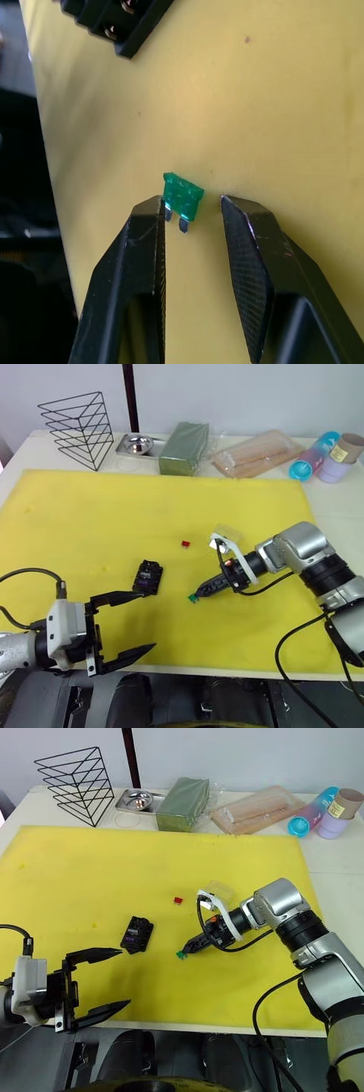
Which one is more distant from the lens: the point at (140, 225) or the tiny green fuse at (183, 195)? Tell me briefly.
The tiny green fuse at (183, 195) is further away.
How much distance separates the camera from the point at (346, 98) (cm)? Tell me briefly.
Looks like 7.1 cm.
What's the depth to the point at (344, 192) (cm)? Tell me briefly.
About 7.1 cm from the camera.
